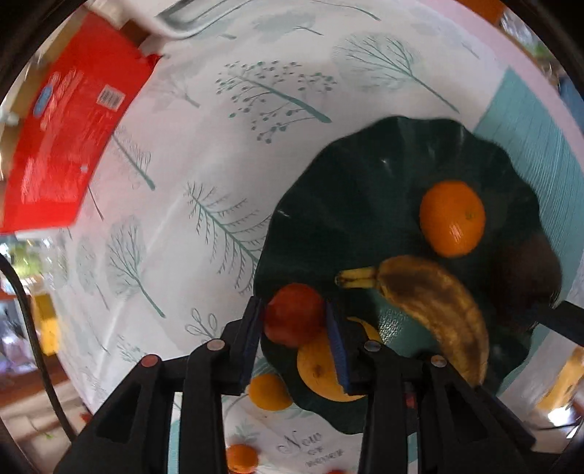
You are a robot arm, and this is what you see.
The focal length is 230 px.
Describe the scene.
A black gripper reaches over a dark dish with a wavy edge that holds several pieces of fruit or vegetables, and its fingers are around a round red-orange one. The dish sits on a pale tablecloth, with more small round orange items near the bottom and a red bag at the top left.
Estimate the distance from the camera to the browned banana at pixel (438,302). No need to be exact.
About 10 cm from the camera.
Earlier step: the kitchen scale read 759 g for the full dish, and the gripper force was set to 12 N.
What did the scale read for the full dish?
759 g
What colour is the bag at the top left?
The bag at the top left is red.
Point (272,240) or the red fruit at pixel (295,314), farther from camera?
Point (272,240), I'd say.
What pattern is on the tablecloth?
Leafy sprigs and branches
